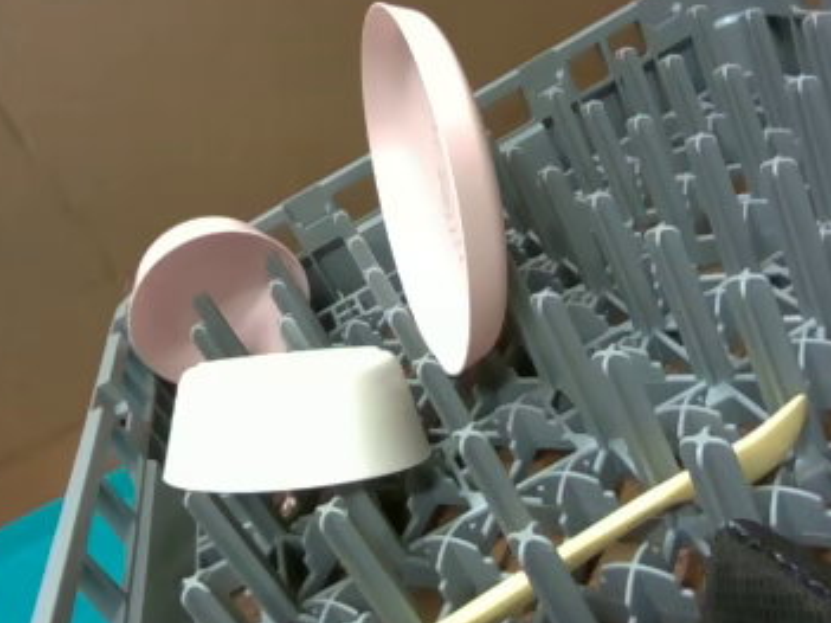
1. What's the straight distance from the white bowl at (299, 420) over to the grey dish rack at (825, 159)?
290 mm.
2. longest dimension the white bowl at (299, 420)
103 mm.
